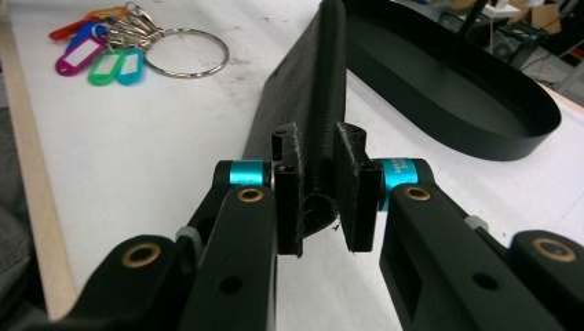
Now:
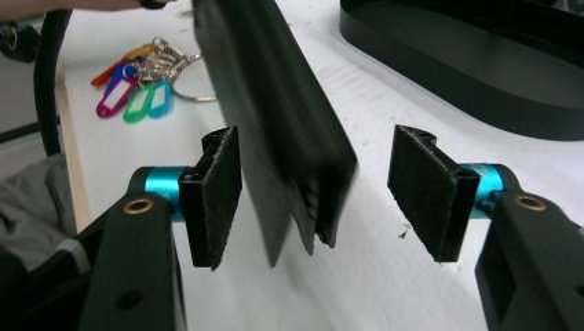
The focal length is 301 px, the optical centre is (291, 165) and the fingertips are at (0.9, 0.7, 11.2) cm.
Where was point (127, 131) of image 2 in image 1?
[92, 93]
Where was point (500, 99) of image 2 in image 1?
[445, 118]
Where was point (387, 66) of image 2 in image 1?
[355, 75]
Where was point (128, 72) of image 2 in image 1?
[98, 32]
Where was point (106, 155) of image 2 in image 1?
[67, 114]
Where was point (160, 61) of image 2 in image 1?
[133, 27]
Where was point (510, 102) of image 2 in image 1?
[452, 122]
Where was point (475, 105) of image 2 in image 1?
[423, 120]
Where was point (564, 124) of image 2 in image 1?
[486, 145]
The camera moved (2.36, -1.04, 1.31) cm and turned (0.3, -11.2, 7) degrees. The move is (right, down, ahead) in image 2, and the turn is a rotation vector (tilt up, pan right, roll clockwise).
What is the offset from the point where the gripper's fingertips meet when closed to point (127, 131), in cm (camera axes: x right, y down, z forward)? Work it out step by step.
Match in image 1: (92, 93)
Lens distortion: small
Without the rotation = (92, 93) rotated by (-0.3, 11.2, -7) degrees = (162, 121)
Disparity in x = 162 - 127 = 35 px
Pixels from centre = 162 - 291 = -129 px
Depth = (focal length * move right - pixels from centre * move ahead) / disparity = (301 * 2.36 - (-129) * 1.31) / 35 = (710.36 - (-168.99)) / 35 = 879.35 / 35 = 25.1 cm
Right of the camera = (x - centre x) * depth / focal length = (127 - 291) * 25.1 / 301 = -13.7 cm
Down from the camera = (y - centre y) * depth / focal length = (131 - 165) * 25.1 / 301 = -2.8 cm
Offset = (right, down, depth) - fingertips = (-13.7, -2.8, 25.1) - (0.9, 0.7, 11.2) = (-14.6, -3.5, 13.9) cm
Is that point where the fingertips would close? no
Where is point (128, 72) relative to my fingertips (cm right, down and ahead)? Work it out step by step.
Match in image 1: (98, 32)
Lens distortion: small
Without the rotation = (98, 32) rotated by (-0.3, 11.2, -7) degrees = (160, 66)
Disparity in x = 160 - 128 = 32 px
Pixels from centre = 160 - 291 = -131 px
Depth = (focal length * move right - pixels from centre * move ahead) / disparity = (301 * 2.36 - (-131) * 1.31) / 32 = (710.36 - (-171.61)) / 32 = 881.97 / 32 = 27.6 cm
Right of the camera ~ -15.1 cm
Down from the camera ~ -8.6 cm
Offset = (right, down, depth) - fingertips = (-15.1, -8.6, 27.6) - (0.9, 0.7, 11.2) = (-16.0, -9.3, 16.4) cm
Is that point where the fingertips would close? no
